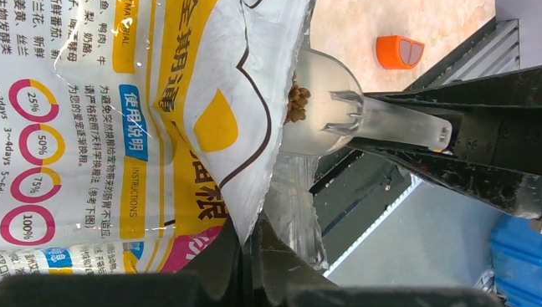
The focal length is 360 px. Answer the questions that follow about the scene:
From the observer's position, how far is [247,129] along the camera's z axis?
12.5 cm

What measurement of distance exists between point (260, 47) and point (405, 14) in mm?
459

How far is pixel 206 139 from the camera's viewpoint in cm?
13.2

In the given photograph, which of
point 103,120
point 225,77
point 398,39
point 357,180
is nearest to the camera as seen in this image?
point 225,77

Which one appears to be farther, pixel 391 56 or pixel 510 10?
pixel 510 10

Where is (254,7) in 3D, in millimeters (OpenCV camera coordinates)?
(-7, -58, 146)

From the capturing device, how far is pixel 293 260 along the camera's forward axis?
88 mm

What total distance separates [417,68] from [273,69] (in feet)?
1.622

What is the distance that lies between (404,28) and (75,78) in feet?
1.524

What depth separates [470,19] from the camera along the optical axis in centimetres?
62.9

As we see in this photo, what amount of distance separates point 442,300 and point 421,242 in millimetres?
693

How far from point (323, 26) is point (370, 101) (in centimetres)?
24.7

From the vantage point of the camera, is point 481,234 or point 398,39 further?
point 481,234

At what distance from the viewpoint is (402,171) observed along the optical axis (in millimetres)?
578

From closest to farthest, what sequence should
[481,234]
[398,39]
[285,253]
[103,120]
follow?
[285,253] < [103,120] < [398,39] < [481,234]

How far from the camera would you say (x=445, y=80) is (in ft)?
2.026

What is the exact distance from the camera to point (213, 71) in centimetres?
13.7

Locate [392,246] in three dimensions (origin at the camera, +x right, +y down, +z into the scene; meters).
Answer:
(0.201, 0.155, 0.606)

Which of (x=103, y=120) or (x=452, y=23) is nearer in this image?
(x=103, y=120)

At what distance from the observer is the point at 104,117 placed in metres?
0.216

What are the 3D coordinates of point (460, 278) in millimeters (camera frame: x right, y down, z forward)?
(404, 269, 781)

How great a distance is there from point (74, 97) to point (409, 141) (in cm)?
20.7

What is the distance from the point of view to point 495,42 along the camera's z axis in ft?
2.258
